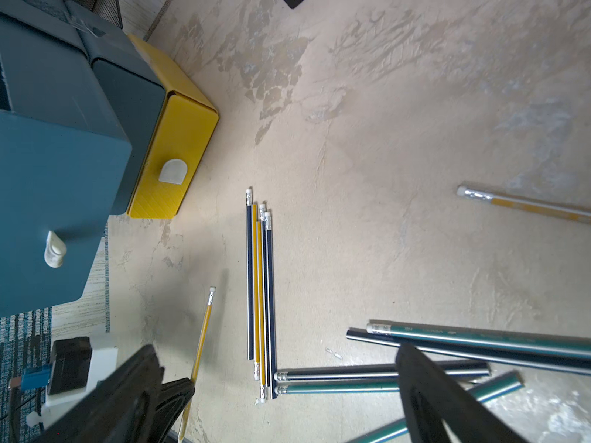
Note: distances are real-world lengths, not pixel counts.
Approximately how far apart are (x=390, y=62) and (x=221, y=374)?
1.244 feet

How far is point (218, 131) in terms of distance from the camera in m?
0.346

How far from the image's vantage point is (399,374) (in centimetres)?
10.0

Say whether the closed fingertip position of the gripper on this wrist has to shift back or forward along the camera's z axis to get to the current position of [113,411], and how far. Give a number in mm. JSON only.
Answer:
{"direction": "back", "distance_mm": 29}

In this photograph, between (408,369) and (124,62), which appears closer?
(408,369)

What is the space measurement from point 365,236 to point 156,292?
1.333 ft

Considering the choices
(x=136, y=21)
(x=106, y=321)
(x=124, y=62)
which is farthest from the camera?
(x=106, y=321)

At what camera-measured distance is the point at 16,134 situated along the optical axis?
12.9cm

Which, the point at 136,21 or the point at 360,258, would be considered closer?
the point at 360,258

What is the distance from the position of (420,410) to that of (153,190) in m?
0.371

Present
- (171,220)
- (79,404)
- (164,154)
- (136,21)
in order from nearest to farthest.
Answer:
(79,404) → (164,154) → (171,220) → (136,21)

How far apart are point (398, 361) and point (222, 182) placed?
0.971 ft

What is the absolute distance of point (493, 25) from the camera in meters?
0.175

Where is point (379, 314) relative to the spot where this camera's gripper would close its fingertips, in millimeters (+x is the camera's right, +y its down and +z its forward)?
(75, 21, 116)

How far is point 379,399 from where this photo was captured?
21.0 cm

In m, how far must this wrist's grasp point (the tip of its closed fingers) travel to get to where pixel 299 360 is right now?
0.182

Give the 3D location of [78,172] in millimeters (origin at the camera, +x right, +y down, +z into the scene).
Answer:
(-152, -32, 162)

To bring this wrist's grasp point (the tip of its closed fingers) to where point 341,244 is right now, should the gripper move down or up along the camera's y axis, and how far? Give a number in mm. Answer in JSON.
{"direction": "up", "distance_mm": 31}

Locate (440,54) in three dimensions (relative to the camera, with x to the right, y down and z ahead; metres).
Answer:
(0.106, -0.116, 0.192)

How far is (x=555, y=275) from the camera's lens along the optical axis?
0.511ft

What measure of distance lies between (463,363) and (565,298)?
6.7cm

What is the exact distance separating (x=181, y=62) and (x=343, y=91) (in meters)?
0.333

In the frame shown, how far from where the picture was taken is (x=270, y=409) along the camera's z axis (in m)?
0.276

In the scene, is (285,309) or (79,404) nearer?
(79,404)

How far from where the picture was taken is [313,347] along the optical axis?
0.812ft

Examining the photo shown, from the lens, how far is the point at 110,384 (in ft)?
0.226

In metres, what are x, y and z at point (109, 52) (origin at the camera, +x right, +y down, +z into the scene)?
(-0.198, -0.167, 0.247)
